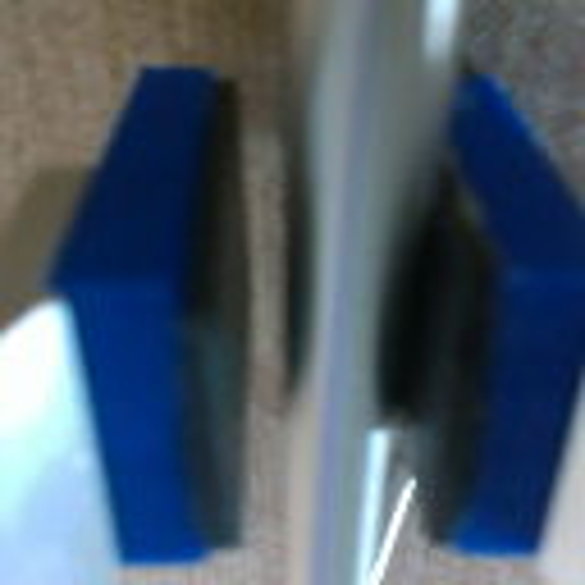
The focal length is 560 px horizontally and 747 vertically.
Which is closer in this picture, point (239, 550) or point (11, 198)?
point (11, 198)

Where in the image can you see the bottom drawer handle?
[367,253]

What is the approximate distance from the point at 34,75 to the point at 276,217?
0.038 m

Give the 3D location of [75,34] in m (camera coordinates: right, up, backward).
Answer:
(-0.030, 0.026, -0.077)

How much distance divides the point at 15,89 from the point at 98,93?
0.047 ft

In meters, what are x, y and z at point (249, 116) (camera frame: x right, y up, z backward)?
(-0.006, 0.018, -0.076)

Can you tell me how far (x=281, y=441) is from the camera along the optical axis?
115mm

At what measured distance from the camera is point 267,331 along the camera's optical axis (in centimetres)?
9.8

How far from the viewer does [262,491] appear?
0.417ft

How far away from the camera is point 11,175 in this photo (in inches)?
3.76

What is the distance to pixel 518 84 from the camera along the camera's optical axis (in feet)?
0.245

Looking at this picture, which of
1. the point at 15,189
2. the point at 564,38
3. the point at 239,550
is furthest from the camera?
the point at 239,550

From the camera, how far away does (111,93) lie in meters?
0.081

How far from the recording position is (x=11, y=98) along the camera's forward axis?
0.283 ft

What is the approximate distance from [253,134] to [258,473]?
0.065 metres

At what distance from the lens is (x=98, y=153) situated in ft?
0.286

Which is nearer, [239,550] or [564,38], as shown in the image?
[564,38]
